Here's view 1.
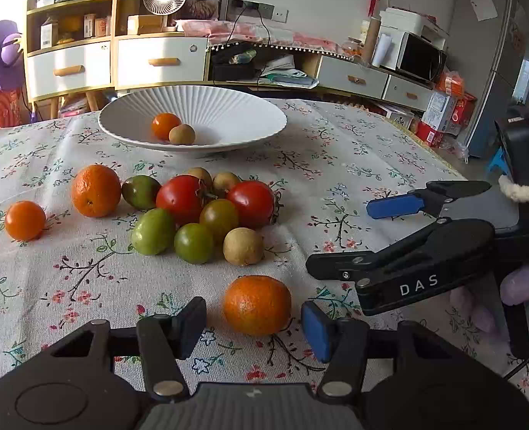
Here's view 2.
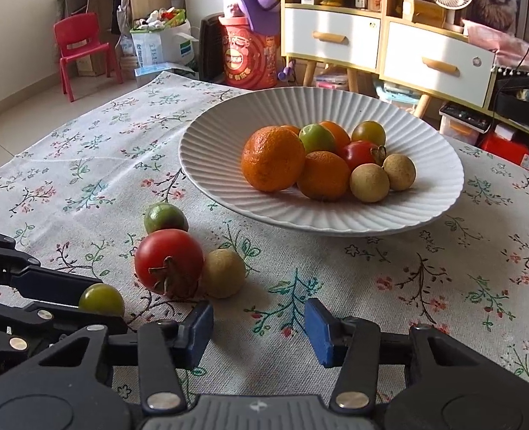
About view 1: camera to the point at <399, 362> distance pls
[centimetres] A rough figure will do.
7 cm

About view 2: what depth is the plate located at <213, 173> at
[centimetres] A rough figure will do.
20 cm

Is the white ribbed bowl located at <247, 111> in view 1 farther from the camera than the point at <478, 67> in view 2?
no

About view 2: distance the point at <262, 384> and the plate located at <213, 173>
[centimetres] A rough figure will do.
13 cm

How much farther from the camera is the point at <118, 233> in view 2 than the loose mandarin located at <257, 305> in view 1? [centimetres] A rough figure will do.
8 cm

